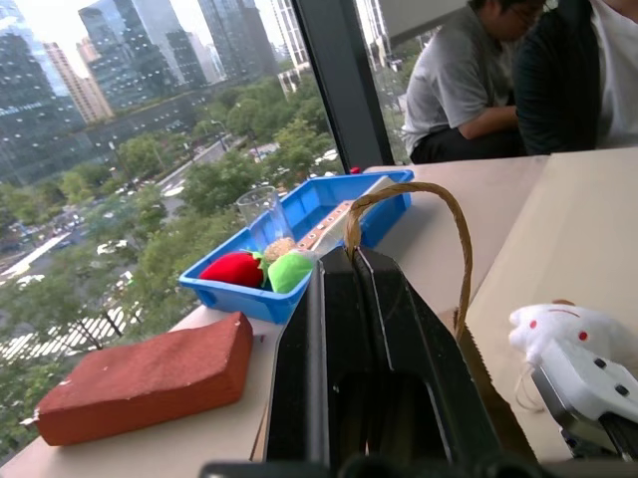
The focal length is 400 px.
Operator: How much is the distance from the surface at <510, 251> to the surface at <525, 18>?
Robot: 90.4 centimeters
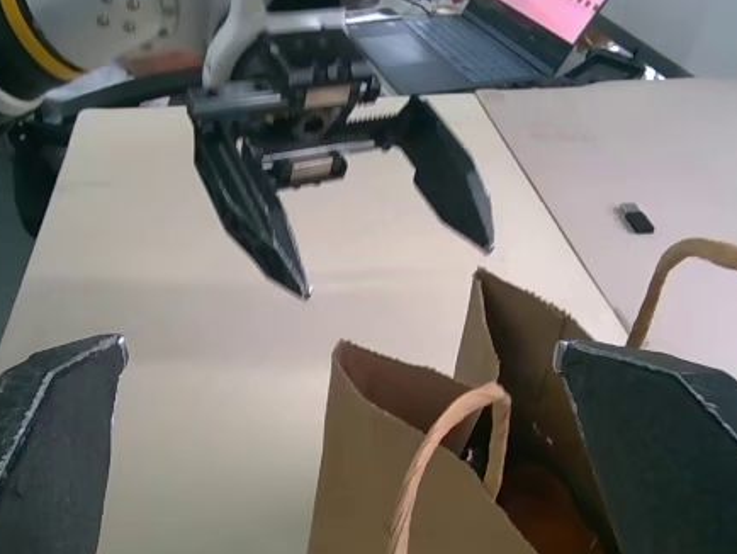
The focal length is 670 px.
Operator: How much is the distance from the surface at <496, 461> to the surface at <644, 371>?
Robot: 13.1 centimeters
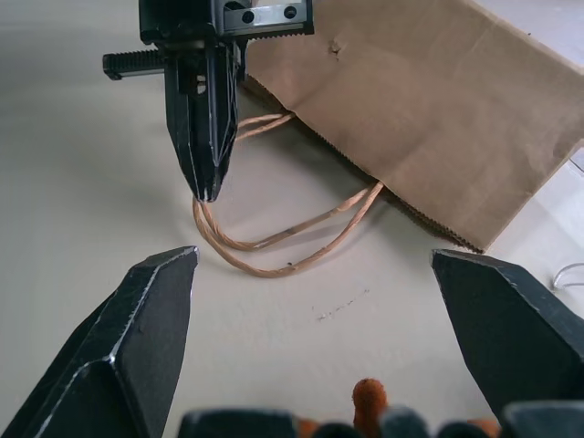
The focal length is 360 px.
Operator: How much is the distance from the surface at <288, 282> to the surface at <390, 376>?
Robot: 6.0 centimeters
